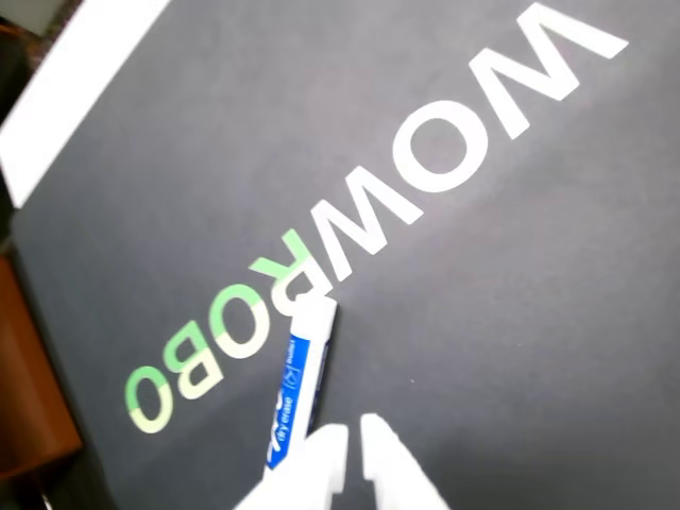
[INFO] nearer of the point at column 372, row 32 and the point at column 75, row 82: the point at column 372, row 32
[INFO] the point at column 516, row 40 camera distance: 6.0 in
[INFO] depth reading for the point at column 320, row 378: 6.7 in
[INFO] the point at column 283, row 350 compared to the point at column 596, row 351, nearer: the point at column 596, row 351
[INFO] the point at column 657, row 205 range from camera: 5.2 in
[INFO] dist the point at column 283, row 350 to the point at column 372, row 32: 6.4 in
